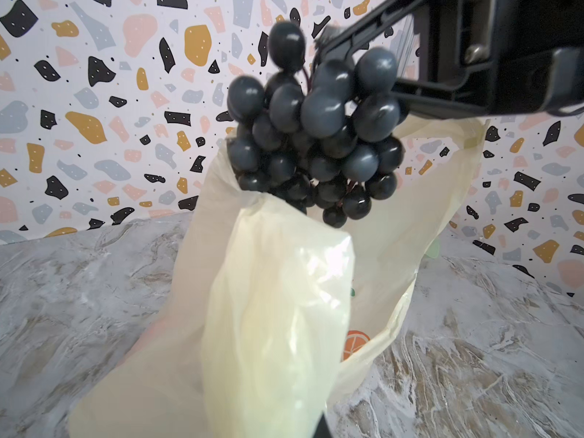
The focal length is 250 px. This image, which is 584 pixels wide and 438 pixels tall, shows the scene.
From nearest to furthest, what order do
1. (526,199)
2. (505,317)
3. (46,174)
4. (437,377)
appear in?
(437,377) < (46,174) < (505,317) < (526,199)

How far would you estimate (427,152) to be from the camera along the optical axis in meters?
0.796

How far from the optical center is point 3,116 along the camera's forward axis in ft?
1.266

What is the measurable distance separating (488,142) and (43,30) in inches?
37.39

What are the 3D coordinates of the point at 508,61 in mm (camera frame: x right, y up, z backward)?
(90, 61, -105)

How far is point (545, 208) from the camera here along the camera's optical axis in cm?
60.4

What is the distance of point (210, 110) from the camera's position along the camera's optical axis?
558 mm

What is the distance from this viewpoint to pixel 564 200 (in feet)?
1.895

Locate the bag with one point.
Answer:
(274, 303)

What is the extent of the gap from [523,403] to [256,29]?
771mm

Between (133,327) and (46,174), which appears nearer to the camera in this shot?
(133,327)

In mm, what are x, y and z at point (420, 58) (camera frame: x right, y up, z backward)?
(66, 77, -130)

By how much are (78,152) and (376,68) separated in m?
0.557

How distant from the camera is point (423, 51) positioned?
0.418ft

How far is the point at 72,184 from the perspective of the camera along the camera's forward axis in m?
0.472

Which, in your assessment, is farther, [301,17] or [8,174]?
[301,17]

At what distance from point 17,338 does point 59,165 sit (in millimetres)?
285

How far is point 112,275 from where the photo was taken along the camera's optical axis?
15.97 inches
